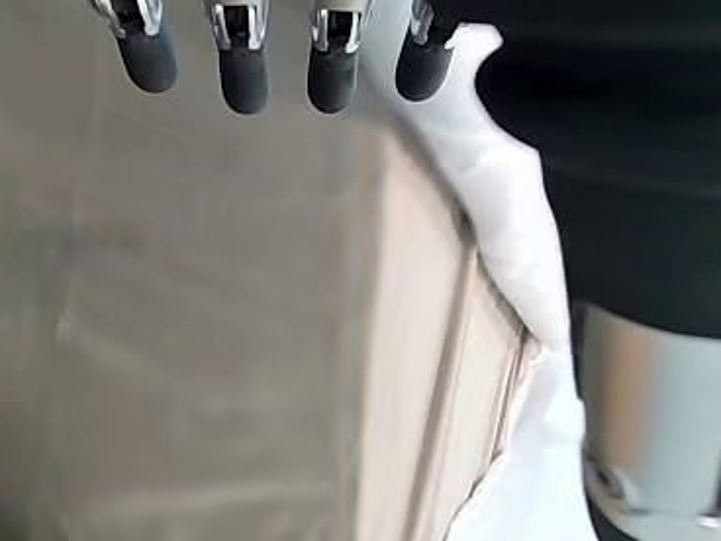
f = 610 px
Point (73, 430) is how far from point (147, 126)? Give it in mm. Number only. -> 275
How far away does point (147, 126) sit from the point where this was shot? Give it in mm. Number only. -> 370
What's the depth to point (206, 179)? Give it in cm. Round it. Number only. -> 37
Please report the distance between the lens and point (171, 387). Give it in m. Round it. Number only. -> 0.44
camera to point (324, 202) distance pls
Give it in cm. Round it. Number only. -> 35
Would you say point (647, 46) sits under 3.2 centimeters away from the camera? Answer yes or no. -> No.
